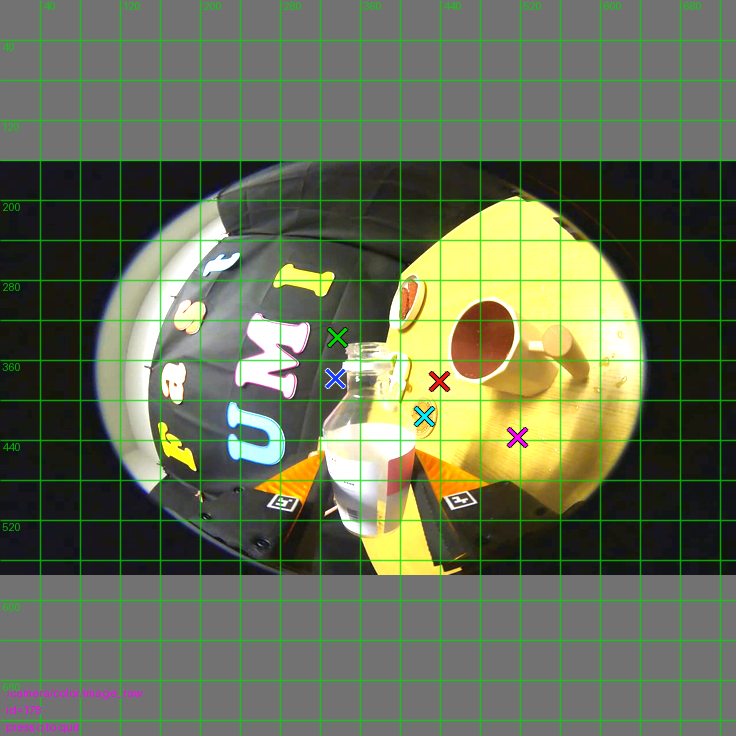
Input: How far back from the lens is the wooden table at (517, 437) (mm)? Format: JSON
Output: {"estimate_mm": 156}
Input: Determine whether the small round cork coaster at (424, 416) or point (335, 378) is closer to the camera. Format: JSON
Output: {"estimate": "small round cork coaster at (424, 416)"}
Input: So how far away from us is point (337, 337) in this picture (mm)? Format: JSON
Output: {"estimate_mm": 752}
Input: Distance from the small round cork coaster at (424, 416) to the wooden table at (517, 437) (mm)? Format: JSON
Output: {"estimate_mm": 204}
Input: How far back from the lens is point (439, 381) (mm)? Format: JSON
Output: {"estimate_mm": 340}
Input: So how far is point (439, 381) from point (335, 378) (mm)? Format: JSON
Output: {"estimate_mm": 489}
